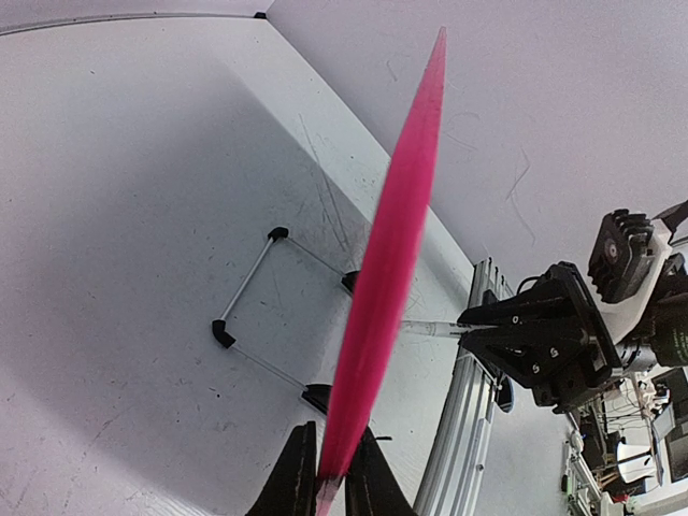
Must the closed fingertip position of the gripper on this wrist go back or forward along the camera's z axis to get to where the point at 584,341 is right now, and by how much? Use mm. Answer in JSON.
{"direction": "forward", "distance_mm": 96}

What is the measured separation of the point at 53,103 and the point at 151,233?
0.18 metres

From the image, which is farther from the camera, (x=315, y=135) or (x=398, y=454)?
(x=315, y=135)

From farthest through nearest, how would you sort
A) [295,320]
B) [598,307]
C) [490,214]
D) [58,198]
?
[490,214], [295,320], [58,198], [598,307]

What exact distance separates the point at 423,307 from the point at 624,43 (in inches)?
24.12

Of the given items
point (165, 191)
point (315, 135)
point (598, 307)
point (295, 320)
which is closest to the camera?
point (598, 307)

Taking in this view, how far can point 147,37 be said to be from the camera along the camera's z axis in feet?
1.31

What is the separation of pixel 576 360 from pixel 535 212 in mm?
553

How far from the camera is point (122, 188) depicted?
290 millimetres

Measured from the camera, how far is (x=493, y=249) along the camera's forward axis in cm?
74.9

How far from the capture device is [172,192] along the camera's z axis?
328 mm

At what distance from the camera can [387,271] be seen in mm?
40

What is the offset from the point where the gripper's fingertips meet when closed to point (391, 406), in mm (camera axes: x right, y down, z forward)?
(65, 127, 300)

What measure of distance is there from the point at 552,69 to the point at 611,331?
55.5 centimetres

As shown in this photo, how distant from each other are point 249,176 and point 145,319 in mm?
216

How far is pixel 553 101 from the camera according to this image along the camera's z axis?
0.56m

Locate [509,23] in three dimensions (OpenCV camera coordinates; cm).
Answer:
(31.9, -41.8, 52.9)

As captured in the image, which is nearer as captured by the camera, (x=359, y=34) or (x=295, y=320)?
(x=295, y=320)

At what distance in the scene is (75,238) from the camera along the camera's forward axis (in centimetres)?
24.1

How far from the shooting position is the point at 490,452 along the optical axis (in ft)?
1.54

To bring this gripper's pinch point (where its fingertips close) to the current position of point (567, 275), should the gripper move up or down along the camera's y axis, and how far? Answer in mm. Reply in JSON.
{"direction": "up", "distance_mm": 34}

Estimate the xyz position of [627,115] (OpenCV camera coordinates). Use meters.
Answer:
(0.548, -0.254, 0.501)

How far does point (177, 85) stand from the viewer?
0.40m

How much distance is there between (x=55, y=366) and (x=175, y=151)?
9.72 inches

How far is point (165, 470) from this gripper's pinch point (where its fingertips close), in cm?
19.7

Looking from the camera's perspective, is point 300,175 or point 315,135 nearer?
point 300,175

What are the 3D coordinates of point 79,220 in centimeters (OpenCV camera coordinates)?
(-20.9, -2.5, 24.8)
